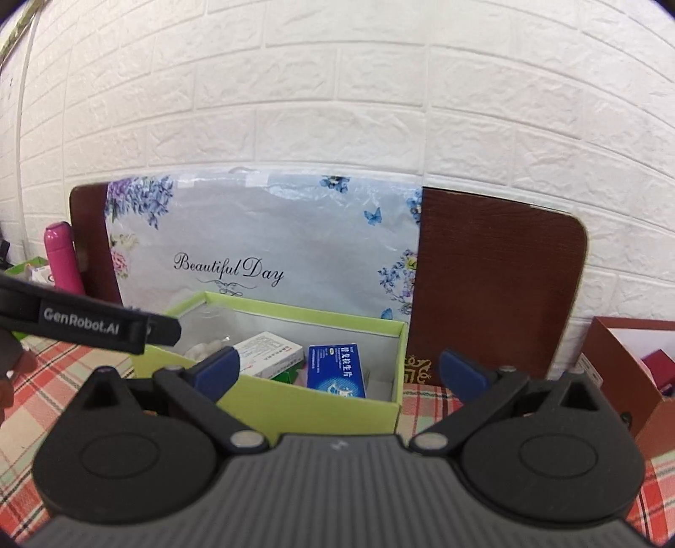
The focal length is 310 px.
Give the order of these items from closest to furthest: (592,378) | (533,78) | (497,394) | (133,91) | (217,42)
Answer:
1. (497,394)
2. (533,78)
3. (592,378)
4. (217,42)
5. (133,91)

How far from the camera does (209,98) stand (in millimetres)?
342

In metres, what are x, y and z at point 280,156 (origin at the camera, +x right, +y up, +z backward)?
(-0.069, 0.138, -0.351)

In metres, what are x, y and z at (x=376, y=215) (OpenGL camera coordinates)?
(0.040, 0.061, -0.328)

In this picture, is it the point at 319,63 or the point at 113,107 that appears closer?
the point at 319,63

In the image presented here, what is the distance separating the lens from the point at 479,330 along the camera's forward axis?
0.344 meters

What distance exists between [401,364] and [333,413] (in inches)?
3.24

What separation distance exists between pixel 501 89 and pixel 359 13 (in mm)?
183

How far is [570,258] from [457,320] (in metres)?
0.158

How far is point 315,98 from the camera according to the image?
0.319 metres

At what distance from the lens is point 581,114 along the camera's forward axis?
25.0 cm

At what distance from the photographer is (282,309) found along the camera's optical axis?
1.275 ft

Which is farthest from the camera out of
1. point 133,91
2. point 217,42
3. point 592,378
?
point 133,91

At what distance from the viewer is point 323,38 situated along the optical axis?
0.952 feet

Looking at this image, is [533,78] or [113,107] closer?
[533,78]

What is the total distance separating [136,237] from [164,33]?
32.7cm

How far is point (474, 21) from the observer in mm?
245

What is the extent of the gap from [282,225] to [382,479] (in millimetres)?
330

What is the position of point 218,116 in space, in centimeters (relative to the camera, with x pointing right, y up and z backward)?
(-15.4, 20.2, -34.8)

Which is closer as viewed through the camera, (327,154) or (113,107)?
(327,154)

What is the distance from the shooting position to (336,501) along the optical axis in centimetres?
4.1

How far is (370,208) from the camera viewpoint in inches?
12.86

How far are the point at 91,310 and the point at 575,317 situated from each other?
1.589ft
